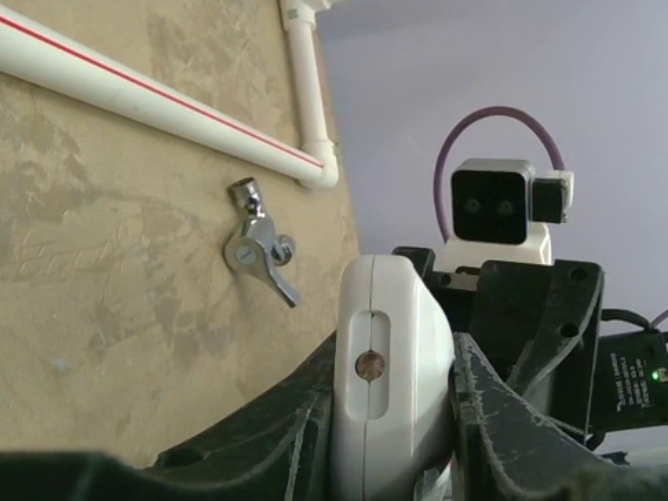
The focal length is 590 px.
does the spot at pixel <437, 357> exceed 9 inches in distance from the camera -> No.
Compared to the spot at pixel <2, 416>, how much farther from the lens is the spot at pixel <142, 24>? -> Roughly 5.3 inches.
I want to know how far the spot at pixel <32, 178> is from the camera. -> Roughly 11.2 inches.
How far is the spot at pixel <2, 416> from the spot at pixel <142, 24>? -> Roughly 9.6 inches.
